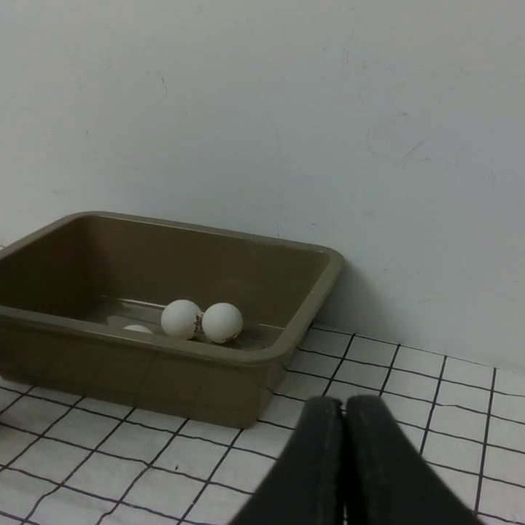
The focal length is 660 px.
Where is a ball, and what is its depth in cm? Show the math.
Position in the image: (222, 319)
Edge pixels: (208, 308), (236, 337)
Size in the image = √((236 - 208)² + (337 - 308)²) = 40 px
Actual size ≈ 3.9 cm
Depth = focal length × actual size / size in the image = 660 × 3.9 / 40 = 64.3 cm
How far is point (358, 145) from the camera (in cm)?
61.6
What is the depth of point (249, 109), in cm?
64.3
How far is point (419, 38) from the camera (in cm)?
55.7
